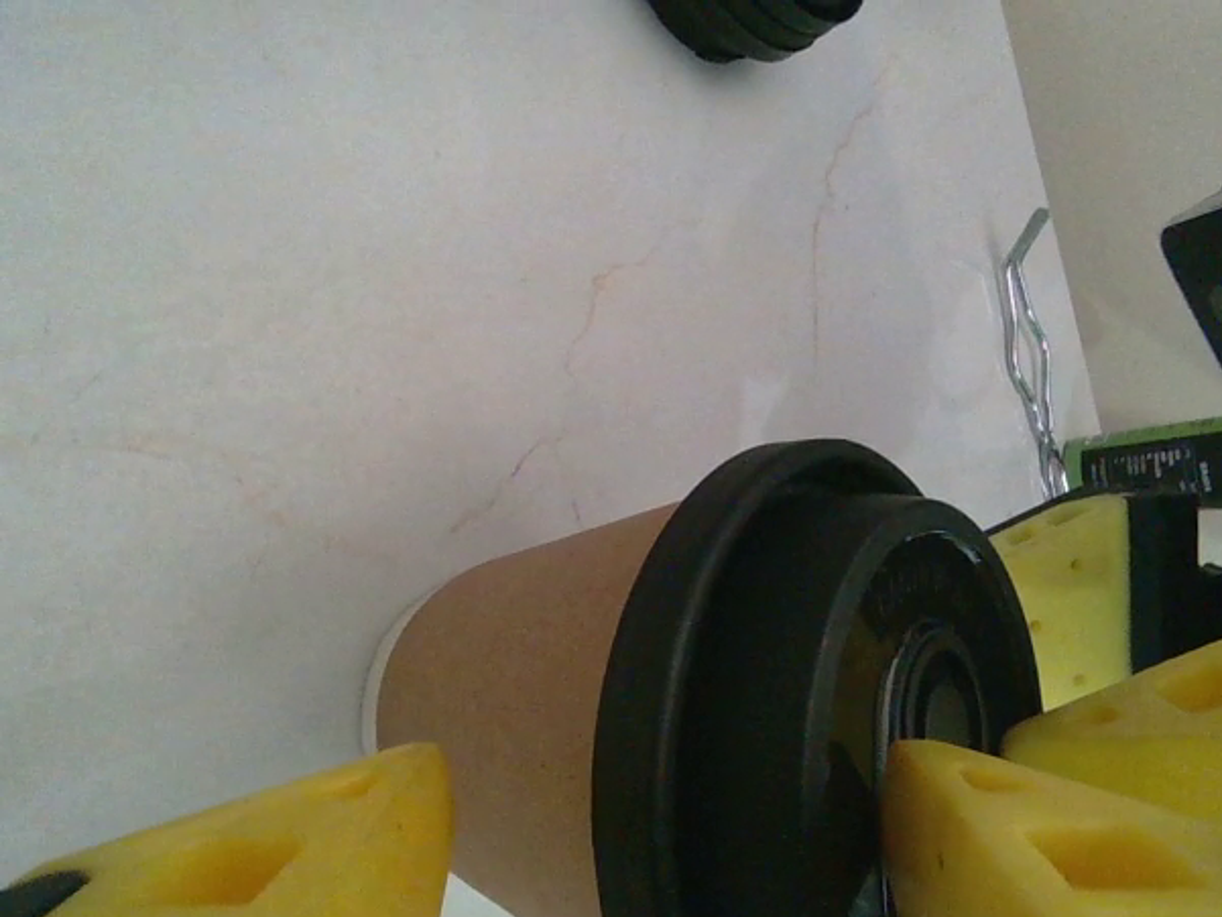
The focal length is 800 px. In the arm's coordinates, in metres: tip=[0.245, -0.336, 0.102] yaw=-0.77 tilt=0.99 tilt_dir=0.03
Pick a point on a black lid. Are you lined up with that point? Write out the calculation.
Black lid: at (773, 712)
Where the gripper would land if lowered vertically: (665, 784)
Offset right in the image ≈ -0.001 m
Offset up in the image ≈ 0.009 m
Image right, in the arm's axes = (cos(yaw), sin(yaw)) = (cos(-0.77), sin(-0.77)) = (0.718, -0.696)
Image up, in the arm's axes = (-sin(yaw), cos(yaw)) = (0.696, 0.718)
Move = offset right · image right + offset up · image up = -0.001 · (0.718, -0.696) + 0.009 · (0.696, 0.718) = (0.006, 0.007) m
New position = tip + move = (0.245, -0.336) + (0.006, 0.007) = (0.251, -0.329) m
Distance to move = √(0.006² + 0.007²) = 0.009 m
Lined up (within 0.02 m)? 0.009 < 0.02, so yes
